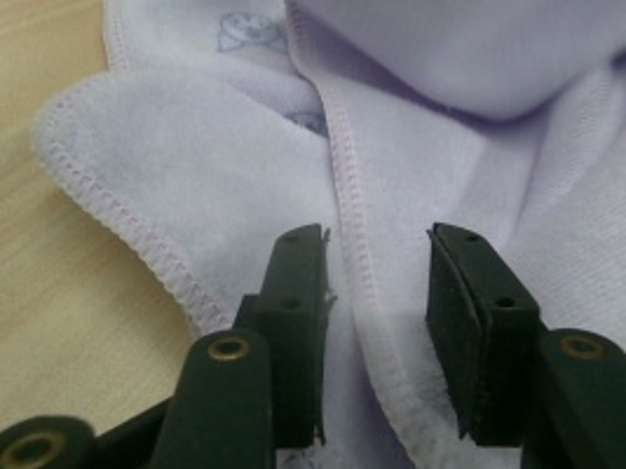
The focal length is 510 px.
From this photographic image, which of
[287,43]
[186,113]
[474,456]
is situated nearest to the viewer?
[474,456]

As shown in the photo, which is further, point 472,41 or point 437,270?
point 472,41

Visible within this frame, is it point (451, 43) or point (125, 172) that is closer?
point (125, 172)

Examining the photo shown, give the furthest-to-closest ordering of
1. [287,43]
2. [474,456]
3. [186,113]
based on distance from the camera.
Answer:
[287,43], [186,113], [474,456]

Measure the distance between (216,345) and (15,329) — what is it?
0.07m

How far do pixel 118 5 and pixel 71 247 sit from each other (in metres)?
0.09

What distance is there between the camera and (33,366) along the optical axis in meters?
0.11

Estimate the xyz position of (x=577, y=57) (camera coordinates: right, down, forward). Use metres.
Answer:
(0.074, -0.050, 0.140)

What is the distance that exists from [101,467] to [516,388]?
5.7 centimetres

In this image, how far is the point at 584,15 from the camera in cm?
13.4

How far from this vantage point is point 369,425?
0.316 feet

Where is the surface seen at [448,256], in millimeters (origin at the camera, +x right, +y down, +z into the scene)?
(24, 4, 89)

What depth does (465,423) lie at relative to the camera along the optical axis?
80mm

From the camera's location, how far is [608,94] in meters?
0.14

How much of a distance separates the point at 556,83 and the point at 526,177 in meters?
0.03

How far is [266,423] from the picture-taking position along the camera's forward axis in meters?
0.06

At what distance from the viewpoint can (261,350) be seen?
69mm

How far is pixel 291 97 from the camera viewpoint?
0.15m

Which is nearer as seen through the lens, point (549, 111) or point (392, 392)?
point (392, 392)

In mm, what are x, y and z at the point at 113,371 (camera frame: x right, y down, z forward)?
(-44, 31, 115)

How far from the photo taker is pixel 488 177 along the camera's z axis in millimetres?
148

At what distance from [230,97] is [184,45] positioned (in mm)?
40

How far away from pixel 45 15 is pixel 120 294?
4.06 inches
